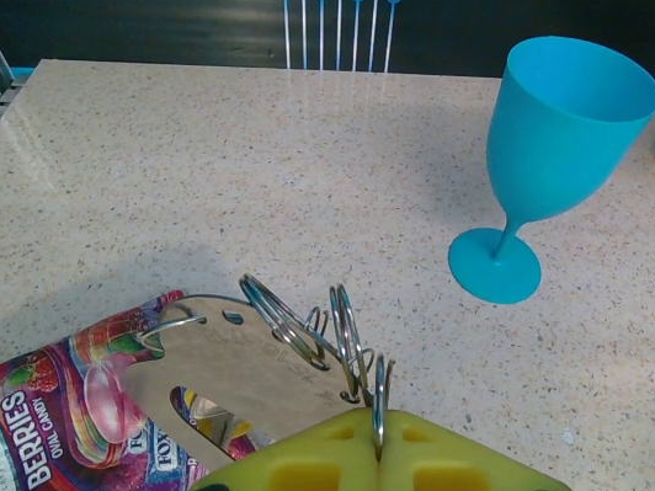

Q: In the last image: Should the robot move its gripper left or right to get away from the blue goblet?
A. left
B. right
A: A
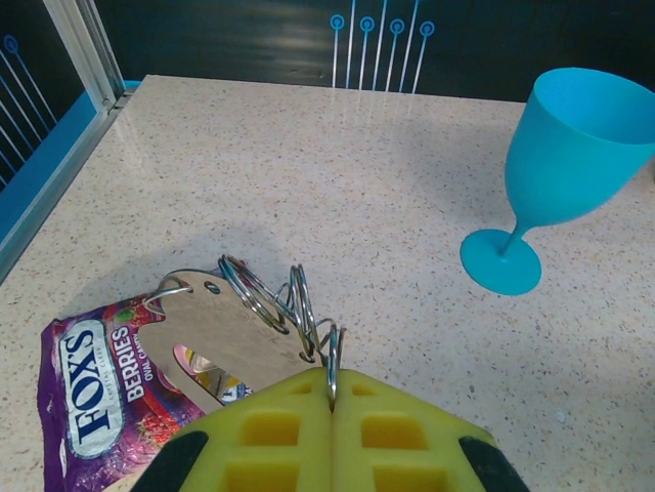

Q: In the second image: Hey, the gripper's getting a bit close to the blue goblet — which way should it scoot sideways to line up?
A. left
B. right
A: B
